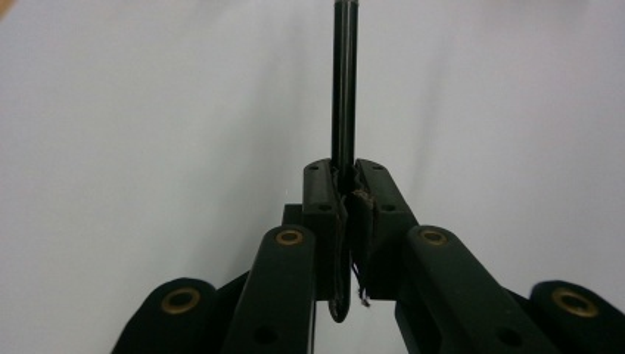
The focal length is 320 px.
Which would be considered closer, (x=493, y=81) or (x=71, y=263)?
(x=71, y=263)

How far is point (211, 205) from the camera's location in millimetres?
197

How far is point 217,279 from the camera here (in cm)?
18.3

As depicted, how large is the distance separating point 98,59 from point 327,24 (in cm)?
17.5

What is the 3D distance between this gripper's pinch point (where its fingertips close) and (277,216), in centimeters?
8.6

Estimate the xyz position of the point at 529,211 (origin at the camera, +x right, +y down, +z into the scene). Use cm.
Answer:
(12.6, 2.0, 18.4)

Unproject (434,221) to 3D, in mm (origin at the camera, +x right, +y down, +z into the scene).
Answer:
(70, 26, 186)

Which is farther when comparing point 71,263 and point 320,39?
point 320,39

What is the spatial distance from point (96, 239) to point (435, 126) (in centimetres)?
22.3

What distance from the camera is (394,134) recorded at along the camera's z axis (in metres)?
0.204

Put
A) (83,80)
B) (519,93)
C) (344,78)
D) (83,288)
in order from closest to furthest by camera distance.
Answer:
1. (344,78)
2. (83,288)
3. (519,93)
4. (83,80)

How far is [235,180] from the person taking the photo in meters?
0.201

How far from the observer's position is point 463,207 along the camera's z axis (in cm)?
18.7

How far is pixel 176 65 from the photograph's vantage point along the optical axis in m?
0.233

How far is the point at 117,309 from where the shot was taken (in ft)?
0.594

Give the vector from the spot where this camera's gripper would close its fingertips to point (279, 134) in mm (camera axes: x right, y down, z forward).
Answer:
(-31, -35, 96)

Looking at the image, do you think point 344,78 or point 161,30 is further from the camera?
point 161,30

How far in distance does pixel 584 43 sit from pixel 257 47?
227 millimetres

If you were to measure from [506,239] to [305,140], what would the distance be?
0.131 meters

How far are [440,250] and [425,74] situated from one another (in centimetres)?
18.1

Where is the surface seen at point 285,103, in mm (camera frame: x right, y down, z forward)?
(-19, -50, 216)

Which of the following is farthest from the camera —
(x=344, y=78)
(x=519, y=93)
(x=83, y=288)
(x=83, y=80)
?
(x=83, y=80)

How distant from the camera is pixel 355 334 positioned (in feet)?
0.556

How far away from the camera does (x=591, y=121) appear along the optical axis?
0.199m

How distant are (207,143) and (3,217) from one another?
0.137 m

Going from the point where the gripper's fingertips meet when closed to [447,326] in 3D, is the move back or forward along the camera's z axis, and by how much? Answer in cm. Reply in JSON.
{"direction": "back", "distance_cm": 6.3}

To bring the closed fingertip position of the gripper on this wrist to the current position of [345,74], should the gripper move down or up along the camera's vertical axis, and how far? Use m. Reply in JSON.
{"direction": "up", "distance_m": 0.036}
